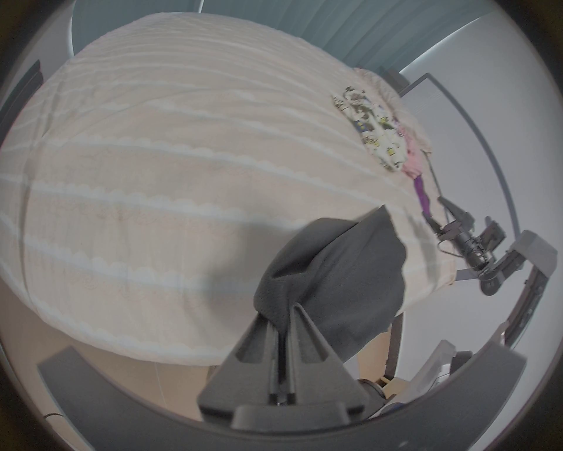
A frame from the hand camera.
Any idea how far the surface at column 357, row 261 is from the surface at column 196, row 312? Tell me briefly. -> They're about 8.7 inches apart.
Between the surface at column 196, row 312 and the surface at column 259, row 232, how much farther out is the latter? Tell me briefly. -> Roughly 2.0 inches farther from the camera.
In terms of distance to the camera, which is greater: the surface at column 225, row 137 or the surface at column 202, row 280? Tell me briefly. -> The more distant is the surface at column 225, row 137.
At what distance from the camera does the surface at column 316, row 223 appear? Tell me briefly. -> The surface at column 316, row 223 sits about 8.3 inches away.
